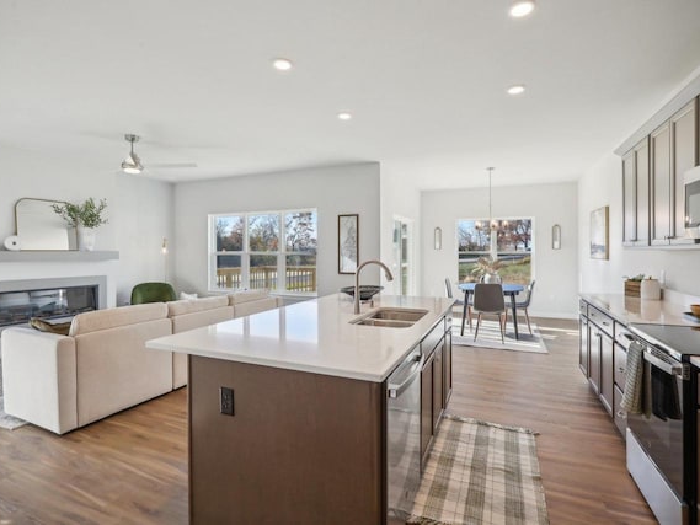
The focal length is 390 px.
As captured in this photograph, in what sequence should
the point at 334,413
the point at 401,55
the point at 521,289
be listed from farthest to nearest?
the point at 521,289, the point at 401,55, the point at 334,413

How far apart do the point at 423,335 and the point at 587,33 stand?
80.7 inches

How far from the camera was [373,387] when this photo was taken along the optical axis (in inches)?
58.3

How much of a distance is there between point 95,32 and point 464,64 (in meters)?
2.37

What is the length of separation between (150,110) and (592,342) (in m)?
4.39

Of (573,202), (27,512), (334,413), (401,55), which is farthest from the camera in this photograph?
(573,202)

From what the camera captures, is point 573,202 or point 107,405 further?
point 573,202

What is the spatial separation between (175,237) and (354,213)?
3.67 meters

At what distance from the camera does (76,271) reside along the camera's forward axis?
18.0ft

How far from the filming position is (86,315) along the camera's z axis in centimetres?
288

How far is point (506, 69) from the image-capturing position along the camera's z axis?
2.87 metres

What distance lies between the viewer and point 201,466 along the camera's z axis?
5.89 ft

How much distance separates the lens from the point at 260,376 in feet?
5.46

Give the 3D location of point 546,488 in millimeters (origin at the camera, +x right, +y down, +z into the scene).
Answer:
(1103, 1273, 2261)

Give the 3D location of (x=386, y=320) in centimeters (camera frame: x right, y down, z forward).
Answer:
(26, 41, 282)

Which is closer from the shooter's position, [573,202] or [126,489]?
[126,489]

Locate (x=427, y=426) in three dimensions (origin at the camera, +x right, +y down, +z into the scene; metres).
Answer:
(0.44, 0.93, 2.27)

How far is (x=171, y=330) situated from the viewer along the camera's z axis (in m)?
3.51

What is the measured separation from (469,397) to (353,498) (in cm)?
234

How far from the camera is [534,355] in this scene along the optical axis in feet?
16.1

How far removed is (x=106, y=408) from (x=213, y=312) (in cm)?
125

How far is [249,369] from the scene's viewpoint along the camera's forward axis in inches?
66.3
